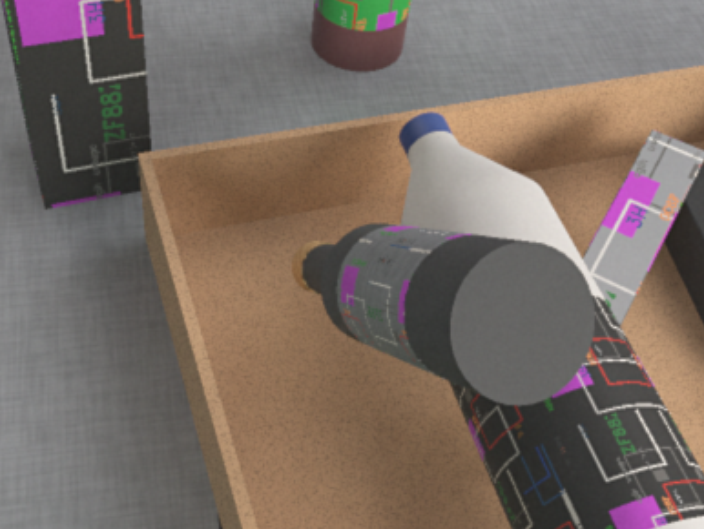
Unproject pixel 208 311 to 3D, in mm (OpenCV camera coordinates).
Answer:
(-89, 29, 607)

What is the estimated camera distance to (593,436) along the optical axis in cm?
42.5

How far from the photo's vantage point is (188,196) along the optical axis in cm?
62.0

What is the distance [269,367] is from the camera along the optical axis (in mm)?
585

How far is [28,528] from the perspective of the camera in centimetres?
51.1

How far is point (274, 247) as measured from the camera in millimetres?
646

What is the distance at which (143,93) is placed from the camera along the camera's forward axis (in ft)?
1.998

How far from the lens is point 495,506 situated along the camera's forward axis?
0.543m

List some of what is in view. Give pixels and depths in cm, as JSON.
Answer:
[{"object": "bottle", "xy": [593, 464], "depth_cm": 41.9}]

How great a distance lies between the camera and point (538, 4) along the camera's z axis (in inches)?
34.04
